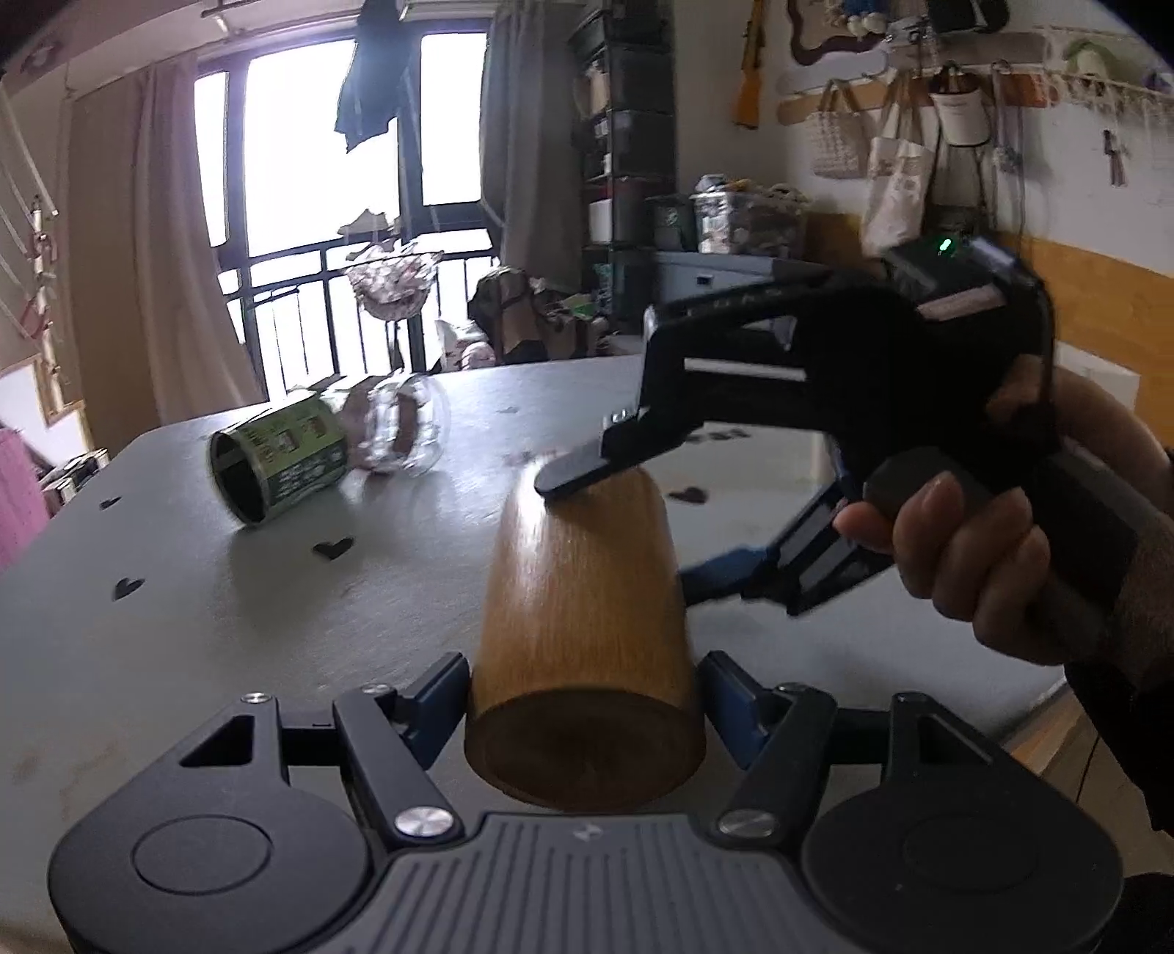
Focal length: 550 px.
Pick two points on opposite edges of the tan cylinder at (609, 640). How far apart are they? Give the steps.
Real span ≈ 5.0 cm
Edges: (482, 635), (687, 644)
Span in the image = √((687 - 482)² + (644 - 635)²) = 205 px
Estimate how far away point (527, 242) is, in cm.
222.2
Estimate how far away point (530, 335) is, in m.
1.611
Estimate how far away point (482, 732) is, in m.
0.115
